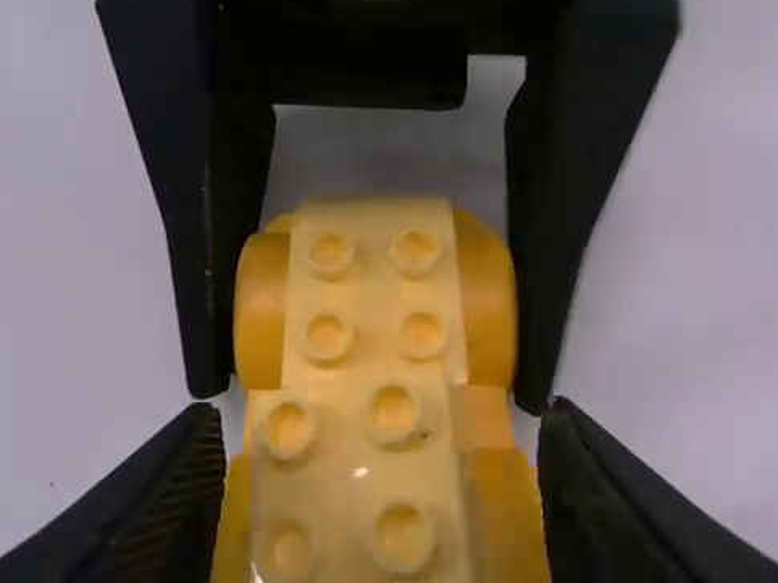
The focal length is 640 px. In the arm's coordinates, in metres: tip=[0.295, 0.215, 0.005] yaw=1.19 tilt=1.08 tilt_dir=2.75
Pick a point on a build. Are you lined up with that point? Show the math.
Build: at (365, 488)
Spot straight below the gripper: (379, 439)
Error right in the picture ≈ -0.002 m
Error up in the picture ≈ -0.006 m
Picture right, in the arm's axes = (cos(yaw), sin(yaw)) = (cos(1.19), sin(1.19)) = (0.372, 0.928)
Picture up, in the arm's axes = (-sin(yaw), cos(yaw)) = (-0.928, 0.372)
Move = error right · picture right + error up · picture up = -0.002 · (0.372, 0.928) + (-0.006) · (-0.928, 0.372) = (0.005, -0.004) m
Target = tip + move = (0.295, 0.215) + (0.005, -0.004) = (0.300, 0.211) m
Length of the move = √(0.005² + (-0.004)²) = 0.006 m
Lined up (within 0.02 m)? 0.006 < 0.02, so yes
